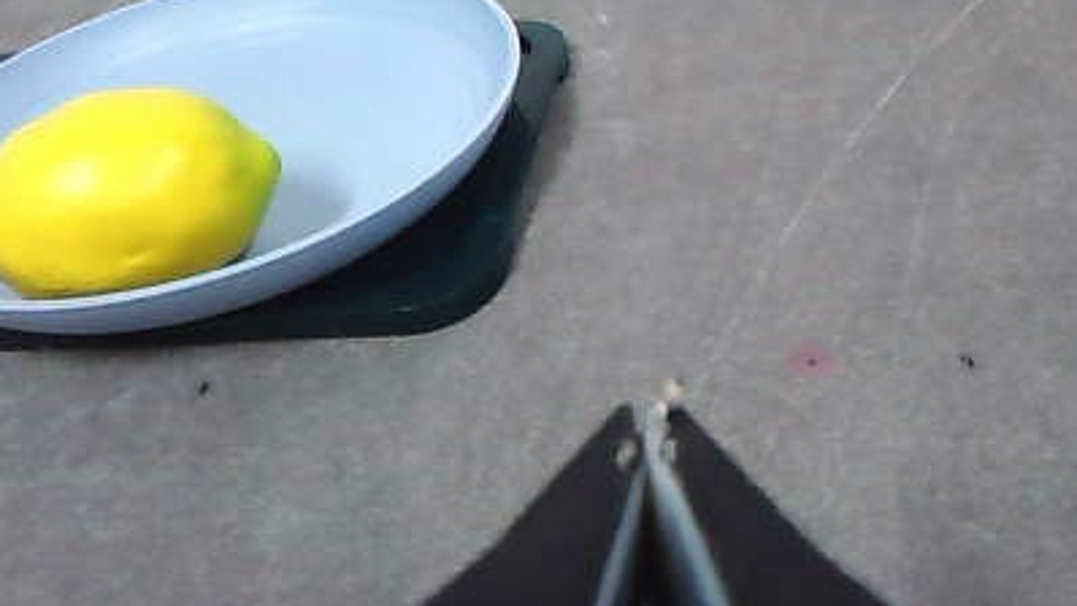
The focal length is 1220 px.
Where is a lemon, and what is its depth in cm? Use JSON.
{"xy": [125, 190], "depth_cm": 31.5}
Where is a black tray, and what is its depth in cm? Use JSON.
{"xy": [445, 266], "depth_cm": 34.5}
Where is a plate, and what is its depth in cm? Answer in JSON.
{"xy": [372, 71], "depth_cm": 42.9}
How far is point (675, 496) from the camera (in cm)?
10.7
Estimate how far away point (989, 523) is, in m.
0.26
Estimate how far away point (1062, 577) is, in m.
0.24
